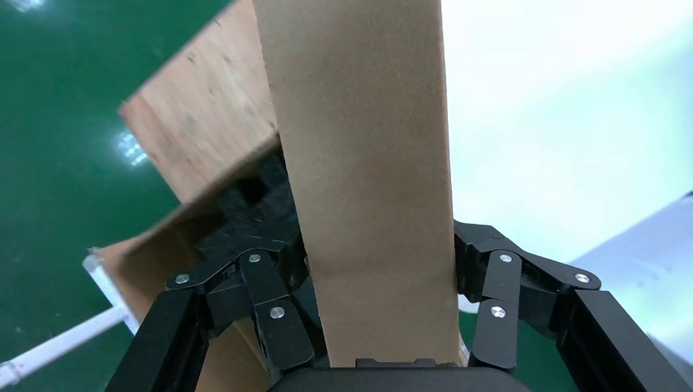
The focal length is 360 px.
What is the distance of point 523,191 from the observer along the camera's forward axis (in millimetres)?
531

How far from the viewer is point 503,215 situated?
1.776 ft

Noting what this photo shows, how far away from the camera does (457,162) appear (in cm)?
52.2

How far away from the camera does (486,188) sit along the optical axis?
537mm

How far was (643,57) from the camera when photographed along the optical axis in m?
0.455
